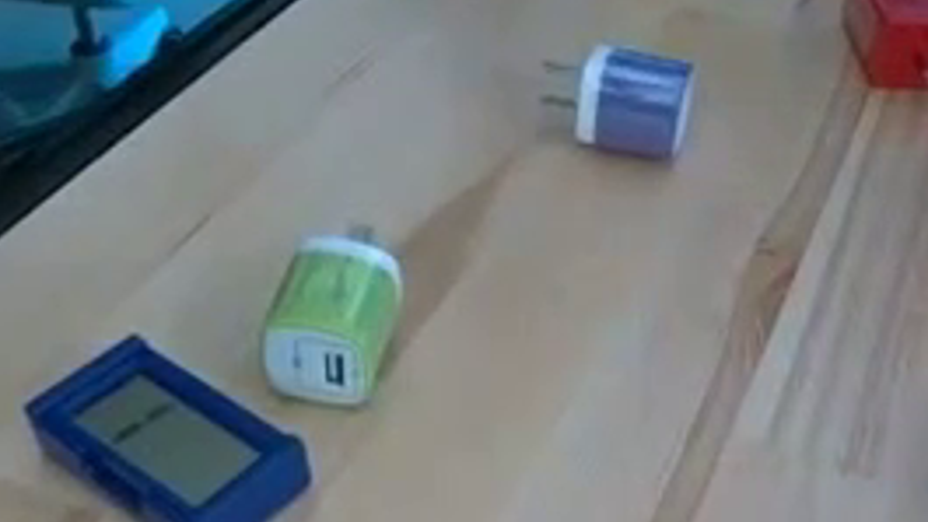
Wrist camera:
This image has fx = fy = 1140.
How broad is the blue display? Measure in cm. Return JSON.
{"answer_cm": 3.5}
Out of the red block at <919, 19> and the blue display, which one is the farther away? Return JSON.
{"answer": "red block"}
